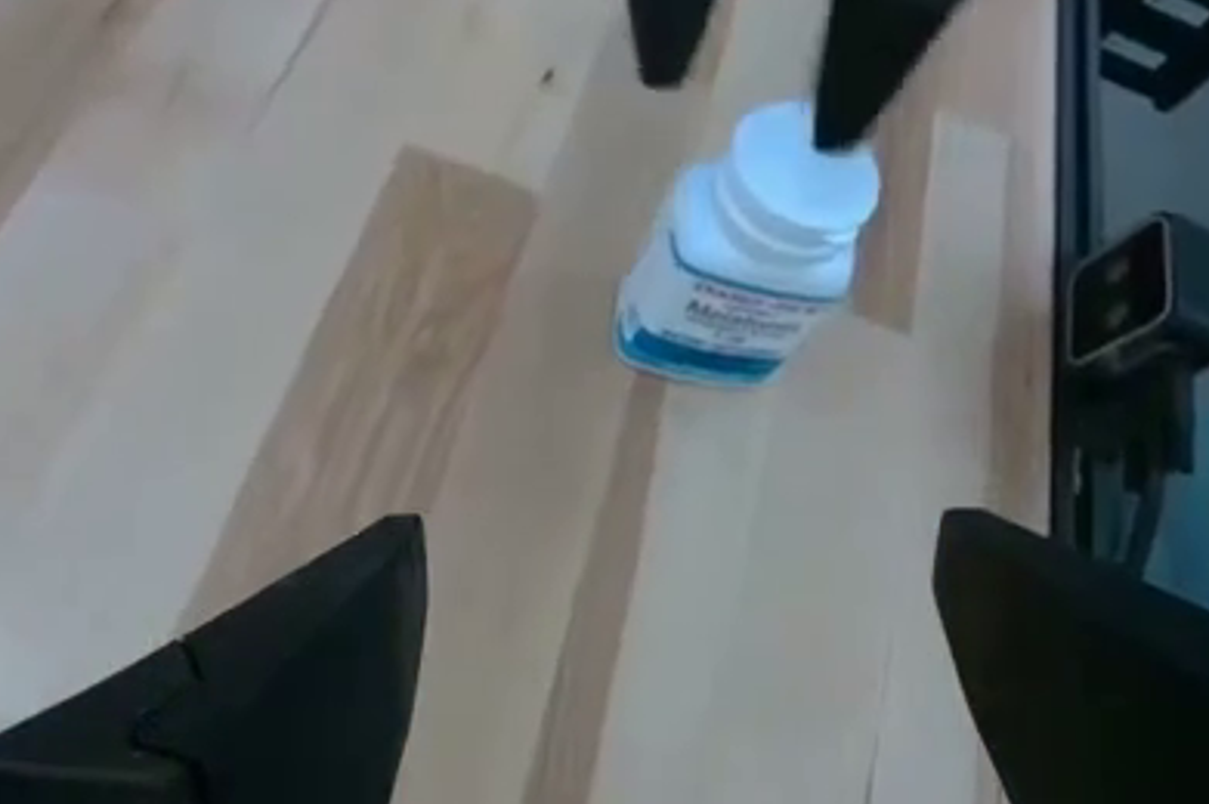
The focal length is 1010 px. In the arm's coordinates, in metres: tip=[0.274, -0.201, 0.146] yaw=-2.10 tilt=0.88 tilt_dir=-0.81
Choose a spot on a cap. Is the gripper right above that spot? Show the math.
Cap: at (793, 168)
Spot straight below the gripper: (433, 753)
Offset right in the picture ≈ 0.062 m
Offset up in the picture ≈ 0.123 m
Picture right, in the arm's axes = (cos(yaw), sin(yaw)) = (cos(-2.10), sin(-2.10)) = (-0.505, -0.863)
Picture up, in the arm's axes = (-sin(yaw), cos(yaw)) = (0.863, -0.505)
Move = offset right × picture right + offset up × picture up = 0.062 × (-0.505, -0.863) + 0.123 × (0.863, -0.505) = (0.075, -0.116) m
Target = tip + move = (0.274, -0.201) + (0.075, -0.116) = (0.349, -0.317) m
Distance to move = √(0.075² + (-0.116)²) = 0.138 m
Lined up (within 0.02 m)? 0.138 ≥ 0.02, so no
